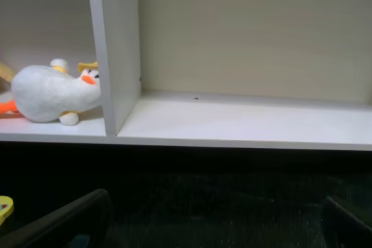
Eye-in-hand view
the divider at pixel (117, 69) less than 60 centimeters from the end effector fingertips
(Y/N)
Y
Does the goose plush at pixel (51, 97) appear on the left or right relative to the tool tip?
left
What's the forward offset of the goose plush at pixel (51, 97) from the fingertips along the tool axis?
19.3 centimeters
